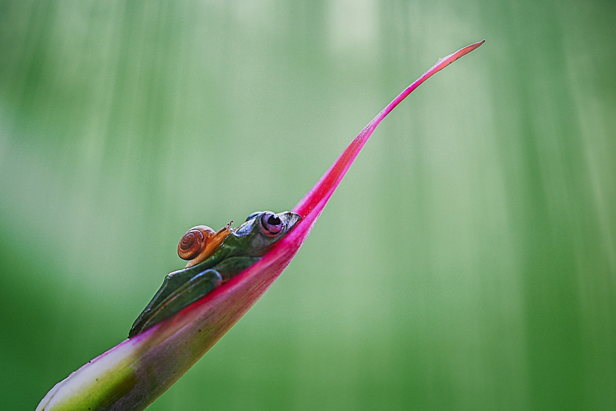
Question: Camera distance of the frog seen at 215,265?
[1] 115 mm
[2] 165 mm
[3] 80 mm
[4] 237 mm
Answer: 1

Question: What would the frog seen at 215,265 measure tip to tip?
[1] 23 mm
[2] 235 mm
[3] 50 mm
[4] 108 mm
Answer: 3

